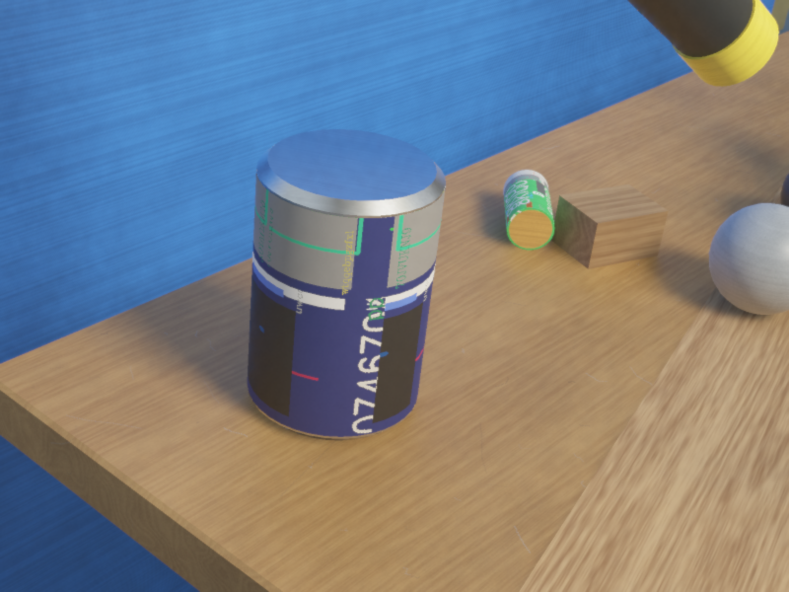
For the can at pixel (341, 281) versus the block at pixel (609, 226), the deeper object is the block.
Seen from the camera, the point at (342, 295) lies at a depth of 45 centimetres.
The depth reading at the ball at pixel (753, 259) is 58 centimetres.
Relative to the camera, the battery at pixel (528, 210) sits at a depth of 64 centimetres.
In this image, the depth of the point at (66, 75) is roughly 63 centimetres.
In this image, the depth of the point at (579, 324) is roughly 59 centimetres.
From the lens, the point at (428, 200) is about 45 centimetres away.
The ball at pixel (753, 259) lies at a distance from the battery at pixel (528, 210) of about 12 centimetres.
